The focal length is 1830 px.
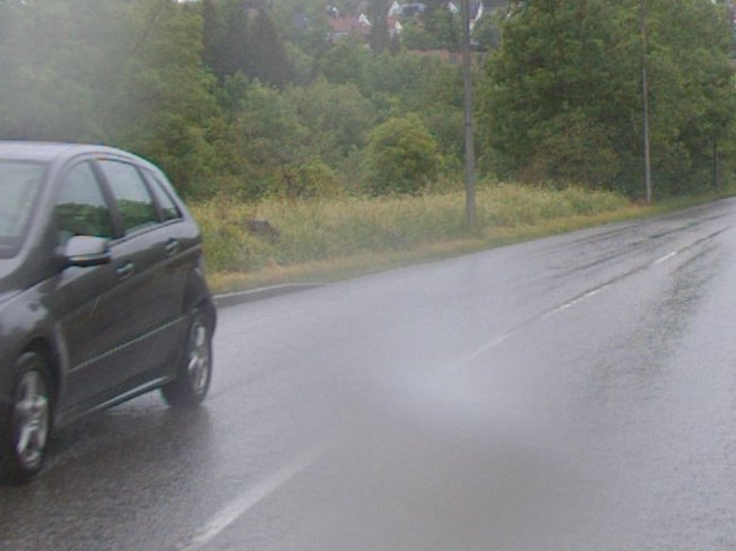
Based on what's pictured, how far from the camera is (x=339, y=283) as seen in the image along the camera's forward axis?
25.2m

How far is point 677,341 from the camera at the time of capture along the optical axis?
615 inches

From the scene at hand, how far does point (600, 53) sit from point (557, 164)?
4.24 m

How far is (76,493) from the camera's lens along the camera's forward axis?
9.00 m

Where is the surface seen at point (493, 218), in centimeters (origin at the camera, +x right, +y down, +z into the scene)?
(284, -124, 4187)

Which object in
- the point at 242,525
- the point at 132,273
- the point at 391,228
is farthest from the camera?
the point at 391,228

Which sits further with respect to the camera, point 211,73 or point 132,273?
point 211,73

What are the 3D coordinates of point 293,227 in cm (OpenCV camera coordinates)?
(-111, -70, 2823)

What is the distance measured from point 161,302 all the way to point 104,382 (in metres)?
0.72

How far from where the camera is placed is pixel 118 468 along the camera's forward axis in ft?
31.3

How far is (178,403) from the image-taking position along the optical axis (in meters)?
11.5

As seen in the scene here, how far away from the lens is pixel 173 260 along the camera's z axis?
11.1 meters

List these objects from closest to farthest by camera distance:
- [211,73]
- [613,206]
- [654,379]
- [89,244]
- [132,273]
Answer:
[89,244] → [132,273] → [654,379] → [613,206] → [211,73]

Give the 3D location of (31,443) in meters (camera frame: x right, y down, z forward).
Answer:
(-1.68, 0.80, 9.68)

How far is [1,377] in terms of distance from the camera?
919 centimetres

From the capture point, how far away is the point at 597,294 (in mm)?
21911

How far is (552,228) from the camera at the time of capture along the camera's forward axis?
44.8 metres

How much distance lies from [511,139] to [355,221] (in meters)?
36.9

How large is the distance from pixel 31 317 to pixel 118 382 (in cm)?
110

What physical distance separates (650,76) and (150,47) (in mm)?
18071

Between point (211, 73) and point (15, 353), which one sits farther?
point (211, 73)

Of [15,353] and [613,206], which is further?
[613,206]

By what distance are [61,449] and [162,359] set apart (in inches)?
40.6
